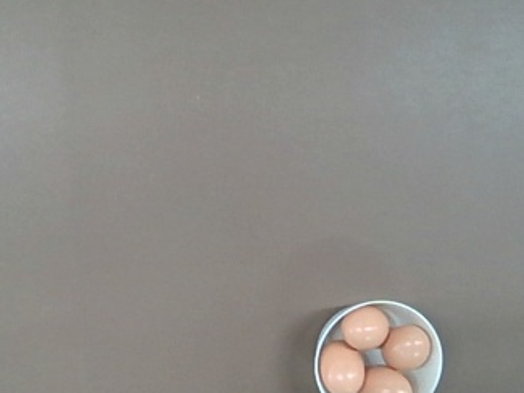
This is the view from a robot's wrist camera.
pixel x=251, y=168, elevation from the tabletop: 0.0 centimetres
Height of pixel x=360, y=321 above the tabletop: 3.9 centimetres
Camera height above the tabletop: 59.9 centimetres
